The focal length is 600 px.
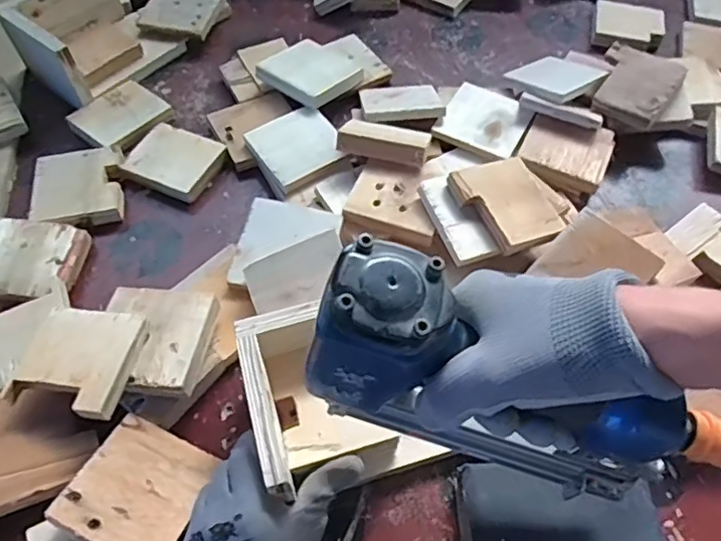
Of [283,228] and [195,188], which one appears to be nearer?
[283,228]

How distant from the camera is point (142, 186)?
0.64 meters

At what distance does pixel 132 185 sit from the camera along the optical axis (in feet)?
2.12

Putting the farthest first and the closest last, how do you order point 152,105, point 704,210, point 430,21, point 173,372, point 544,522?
point 430,21
point 152,105
point 704,210
point 173,372
point 544,522

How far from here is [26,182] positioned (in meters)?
0.64

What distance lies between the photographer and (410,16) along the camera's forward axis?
80.3cm

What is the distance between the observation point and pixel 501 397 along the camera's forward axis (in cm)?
28.1

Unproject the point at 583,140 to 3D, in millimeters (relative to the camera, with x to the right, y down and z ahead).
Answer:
(239, -139, 639)

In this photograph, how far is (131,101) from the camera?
0.69 m

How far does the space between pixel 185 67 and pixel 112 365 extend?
1.405ft

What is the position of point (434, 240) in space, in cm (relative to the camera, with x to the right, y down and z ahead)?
(6.9, -2.7, 55.6)

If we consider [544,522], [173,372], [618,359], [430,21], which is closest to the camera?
[618,359]

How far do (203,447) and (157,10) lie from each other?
0.56 m

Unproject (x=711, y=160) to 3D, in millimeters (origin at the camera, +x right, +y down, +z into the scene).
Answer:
(385, -121, 652)

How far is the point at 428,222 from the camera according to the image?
55.9 cm

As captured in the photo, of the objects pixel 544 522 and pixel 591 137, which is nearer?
pixel 544 522

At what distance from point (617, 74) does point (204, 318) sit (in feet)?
1.71

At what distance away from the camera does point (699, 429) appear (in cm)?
31.7

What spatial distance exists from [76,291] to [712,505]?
1.892ft

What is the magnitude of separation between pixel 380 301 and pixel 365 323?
1.2cm

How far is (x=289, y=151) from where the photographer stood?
636mm

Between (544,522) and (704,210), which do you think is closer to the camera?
(544,522)

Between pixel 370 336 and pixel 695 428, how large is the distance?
0.19 m
